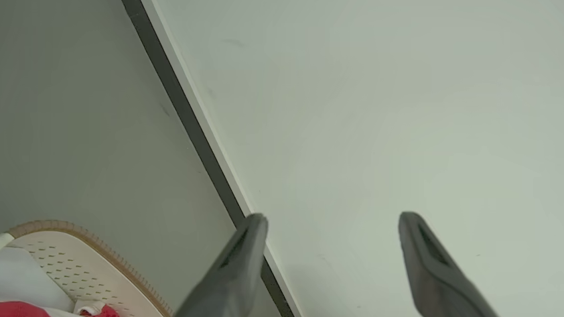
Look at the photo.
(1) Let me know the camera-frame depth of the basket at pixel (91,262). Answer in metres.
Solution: ~0.398 m.
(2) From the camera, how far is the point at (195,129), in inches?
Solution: ~30.8 in.
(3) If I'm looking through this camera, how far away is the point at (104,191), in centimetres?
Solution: ~58.2 cm.
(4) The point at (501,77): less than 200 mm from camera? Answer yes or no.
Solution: No.
